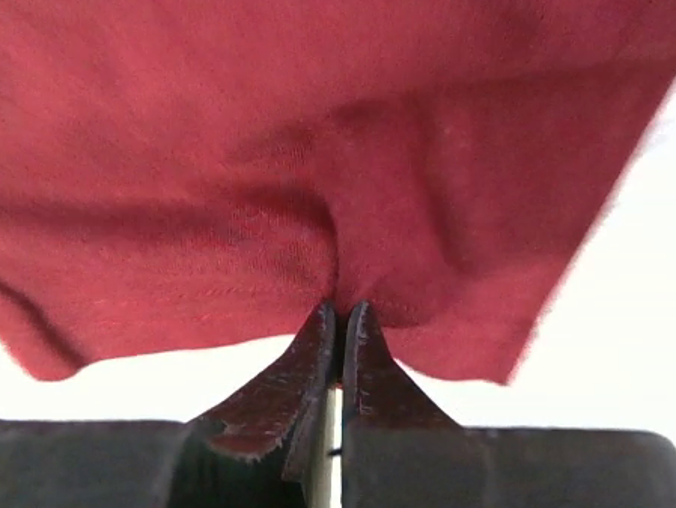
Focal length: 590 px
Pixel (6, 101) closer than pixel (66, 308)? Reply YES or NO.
YES.
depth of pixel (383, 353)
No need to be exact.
Around 109 millimetres.
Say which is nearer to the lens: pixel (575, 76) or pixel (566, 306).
Pixel (575, 76) is in front.
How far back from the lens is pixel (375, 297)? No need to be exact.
I'd say 158 millimetres.
